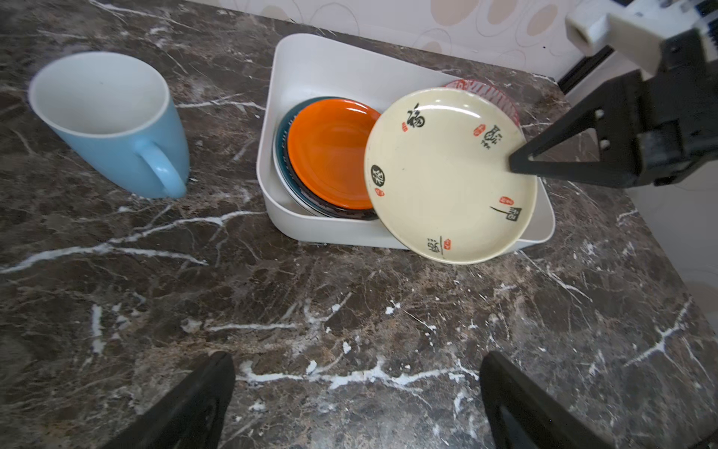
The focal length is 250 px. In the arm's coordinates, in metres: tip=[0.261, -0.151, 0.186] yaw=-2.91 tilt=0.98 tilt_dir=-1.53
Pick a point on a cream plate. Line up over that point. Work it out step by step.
Cream plate: at (452, 203)
Spot straight below the gripper: (303, 368)
Offset right in the image ≈ 0.110 m
Offset up in the image ≈ 0.123 m
Image right, in the arm's axes = (cos(yaw), sin(yaw)) = (cos(-2.91), sin(-2.91)) = (-0.973, -0.230)
Image up, in the arm's axes = (-sin(yaw), cos(yaw)) = (0.230, -0.973)
Move = offset right × image right + offset up × image up = 0.110 × (-0.973, -0.230) + 0.123 × (0.230, -0.973) = (-0.079, -0.145) m
Target = tip + move = (0.261, -0.151) + (-0.079, -0.145) = (0.182, -0.296) m
Distance to move = √((-0.079)² + (-0.145)²) = 0.165 m
Lined up already (within 0.02 m)? 0.165 ≥ 0.02, so no
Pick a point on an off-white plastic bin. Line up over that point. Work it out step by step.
Off-white plastic bin: at (318, 67)
Spot straight below the gripper: (303, 368)
Offset right in the image ≈ -0.017 m, after correcting for the viewing angle (in raw pixels, the point is right of the landing spot)
Offset up in the image ≈ 0.359 m
Image right, in the arm's axes = (cos(yaw), sin(yaw)) = (cos(-2.91), sin(-2.91)) = (-0.973, -0.230)
Image up, in the arm's axes = (-sin(yaw), cos(yaw)) = (0.230, -0.973)
Move = offset right × image right + offset up × image up = -0.017 × (-0.973, -0.230) + 0.359 × (0.230, -0.973) = (0.099, -0.345) m
Target = tip + move = (0.261, -0.151) + (0.099, -0.345) = (0.360, -0.496) m
Distance to move = √(0.099² + (-0.345)²) = 0.359 m
Lined up already (within 0.02 m)? 0.359 ≥ 0.02, so no
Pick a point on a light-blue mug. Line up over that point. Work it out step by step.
Light-blue mug: at (101, 97)
Spot straight below the gripper: (303, 368)
Offset right in the image ≈ -0.203 m
Offset up in the image ≈ 0.199 m
Image right, in the arm's axes = (cos(yaw), sin(yaw)) = (cos(-2.91), sin(-2.91)) = (-0.973, -0.230)
Image up, in the arm's axes = (-sin(yaw), cos(yaw)) = (0.230, -0.973)
Move = offset right × image right + offset up × image up = -0.203 × (-0.973, -0.230) + 0.199 × (0.230, -0.973) = (0.243, -0.147) m
Target = tip + move = (0.261, -0.151) + (0.243, -0.147) = (0.504, -0.298) m
Distance to move = √(0.243² + (-0.147)²) = 0.284 m
Lined up already (within 0.02 m)? 0.284 ≥ 0.02, so no
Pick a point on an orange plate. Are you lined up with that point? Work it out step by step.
Orange plate: at (330, 130)
Spot straight below the gripper: (303, 368)
Offset right in the image ≈ 0.007 m
Offset up in the image ≈ 0.251 m
Image right, in the arm's axes = (cos(yaw), sin(yaw)) = (cos(-2.91), sin(-2.91)) = (-0.973, -0.230)
Image up, in the arm's axes = (-sin(yaw), cos(yaw)) = (0.230, -0.973)
Move = offset right × image right + offset up × image up = 0.007 × (-0.973, -0.230) + 0.251 × (0.230, -0.973) = (0.051, -0.246) m
Target = tip + move = (0.261, -0.151) + (0.051, -0.246) = (0.312, -0.397) m
Distance to move = √(0.051² + (-0.246)²) = 0.251 m
Lined up (within 0.02 m)? 0.251 ≥ 0.02, so no
